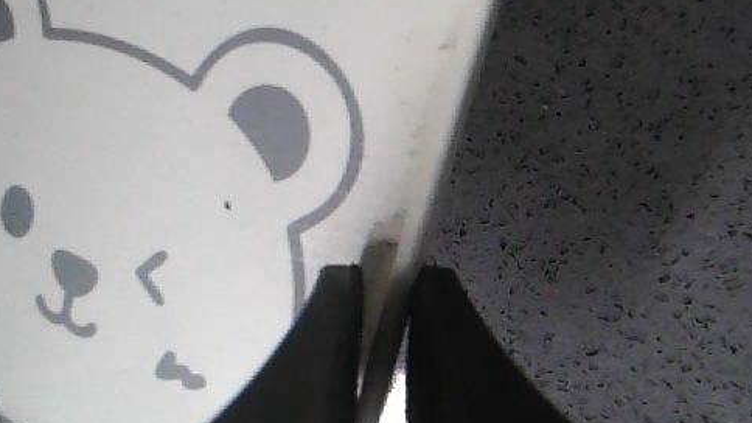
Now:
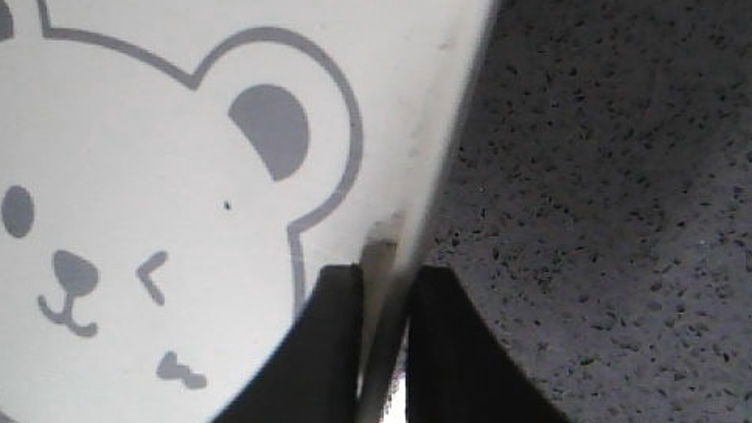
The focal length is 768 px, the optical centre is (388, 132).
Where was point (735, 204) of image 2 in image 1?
[745, 196]
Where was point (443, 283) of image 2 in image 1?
on the gripper
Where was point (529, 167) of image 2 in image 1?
[536, 157]
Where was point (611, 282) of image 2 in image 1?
[618, 273]
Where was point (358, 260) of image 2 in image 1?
moved
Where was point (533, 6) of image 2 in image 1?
out of view
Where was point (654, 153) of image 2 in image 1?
[663, 144]
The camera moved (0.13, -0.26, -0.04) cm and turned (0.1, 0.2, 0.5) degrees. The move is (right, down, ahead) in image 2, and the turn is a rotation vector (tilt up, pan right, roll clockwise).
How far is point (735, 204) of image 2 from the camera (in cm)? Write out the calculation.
In image 1: (745, 196)
Lens distortion: small
Corrected for the turn = (745, 196) rotated by (-0.1, -0.2, -0.5) degrees = (742, 194)
Parallax in y = 194 - 204 = -10 px
Pixels from centre = 194 - 132 = 62 px
Depth = (focal length * move down - pixels from centre * move ahead) / parallax = (768 * (-0.26) - 62 * (-0.04)) / (-10) = (-199.68 - (-2.48)) / (-10) = -197.2 / (-10) = 19.7 cm
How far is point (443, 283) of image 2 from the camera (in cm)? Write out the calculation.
In image 1: it moves with the camera, so can't triangulate
Depth ~ 10.9 cm
